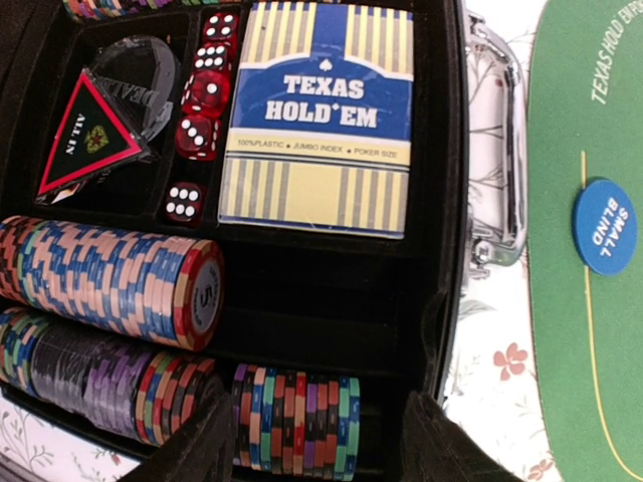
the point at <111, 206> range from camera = 13 centimeters
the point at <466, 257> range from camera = 11 centimeters
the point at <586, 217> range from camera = 13 centimeters
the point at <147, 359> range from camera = 11 centimeters
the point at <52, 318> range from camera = 12 centimeters
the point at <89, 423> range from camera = 11 centimeters
